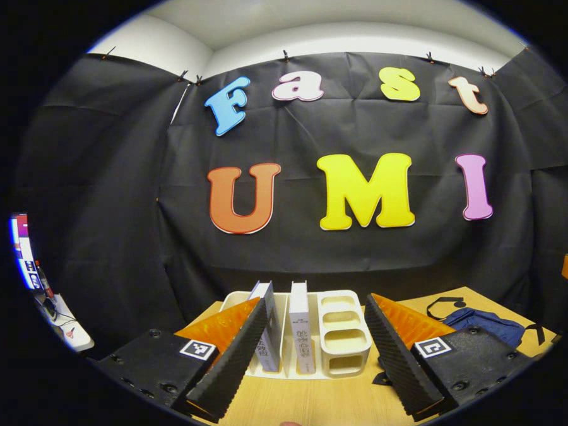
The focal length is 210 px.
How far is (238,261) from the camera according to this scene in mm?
731

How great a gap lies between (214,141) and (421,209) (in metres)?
0.869

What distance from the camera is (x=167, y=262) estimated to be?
75.4 centimetres

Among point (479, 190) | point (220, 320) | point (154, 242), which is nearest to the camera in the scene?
point (220, 320)

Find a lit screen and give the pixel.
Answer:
(24, 250)

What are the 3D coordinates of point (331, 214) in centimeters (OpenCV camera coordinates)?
(15.6, 0.5, 65.1)

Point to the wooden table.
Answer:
(308, 408)

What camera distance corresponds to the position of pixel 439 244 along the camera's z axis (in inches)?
21.44

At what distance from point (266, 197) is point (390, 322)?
0.652 metres

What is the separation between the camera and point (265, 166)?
719mm

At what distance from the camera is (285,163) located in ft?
2.315

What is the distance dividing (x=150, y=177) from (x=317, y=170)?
684mm

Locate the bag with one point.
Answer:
[484, 325]

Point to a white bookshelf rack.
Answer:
(340,339)

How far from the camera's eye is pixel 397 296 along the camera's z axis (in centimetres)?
59.1

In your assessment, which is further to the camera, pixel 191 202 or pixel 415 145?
pixel 191 202

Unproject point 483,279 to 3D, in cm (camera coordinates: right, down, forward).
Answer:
(83.9, 33.9, 48.2)

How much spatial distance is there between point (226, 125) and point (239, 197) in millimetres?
368

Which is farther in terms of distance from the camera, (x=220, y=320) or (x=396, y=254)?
(x=396, y=254)

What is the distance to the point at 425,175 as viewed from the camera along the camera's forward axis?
55.5cm

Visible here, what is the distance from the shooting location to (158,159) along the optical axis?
724 mm
